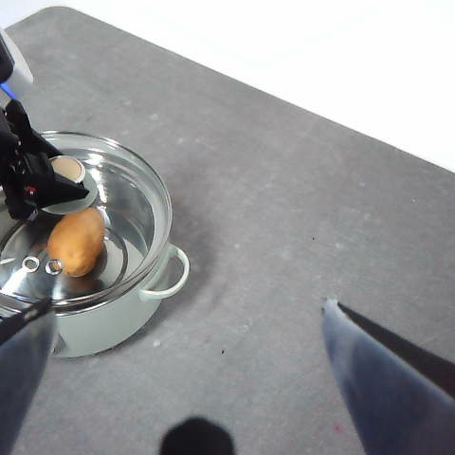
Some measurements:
Sorting detections by x ascending, would the potato seen at (77, 242) come after or before an object sitting exactly at the image centre?
A. before B. after
-> A. before
If you pull the potato seen at (77, 242) toward the centre of the photo, on which side of it are you, left or right?
A. left B. right
-> B. right
